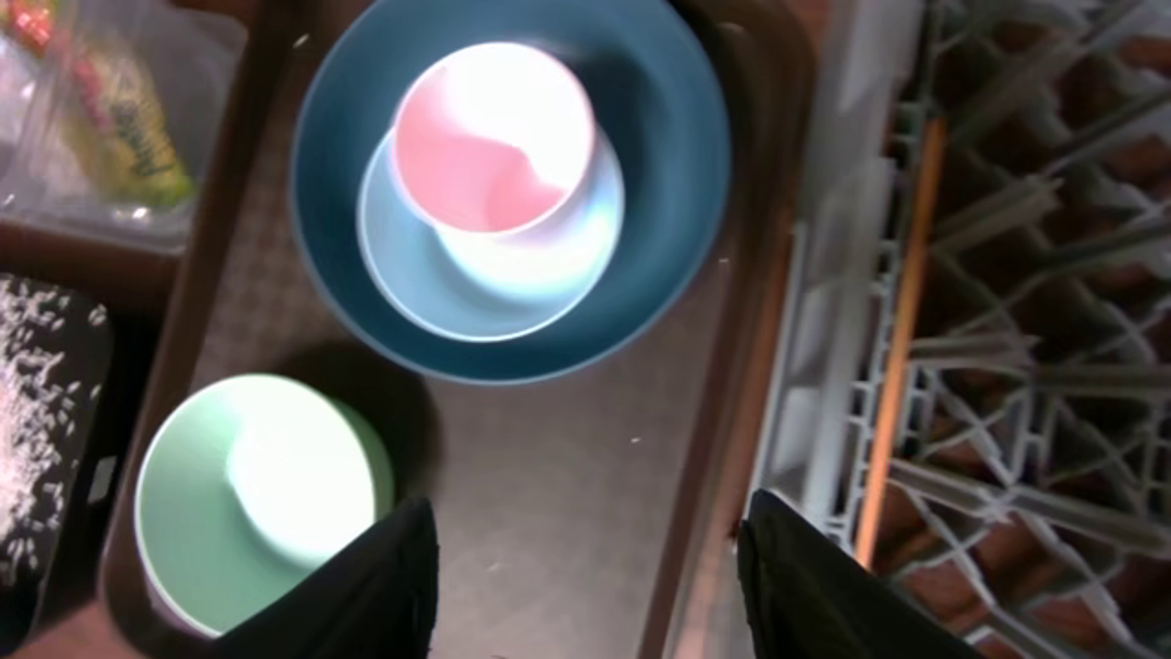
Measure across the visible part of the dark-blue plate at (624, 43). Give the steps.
Physical size: about 20.0 cm
Opposite edges: (291, 191), (725, 191)
Size in pixels = 725 - 291 = 434 px
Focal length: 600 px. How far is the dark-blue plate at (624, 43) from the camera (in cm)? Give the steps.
Distance = focal length * physical size / size in pixels = 600 * 20.0 / 434 = 27.6 cm
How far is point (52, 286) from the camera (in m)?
0.34
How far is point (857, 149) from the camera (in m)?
0.21
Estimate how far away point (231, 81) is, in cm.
33.2
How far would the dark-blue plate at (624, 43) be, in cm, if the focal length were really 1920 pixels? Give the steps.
Distance = focal length * physical size / size in pixels = 1920 * 20.0 / 434 = 88.5 cm
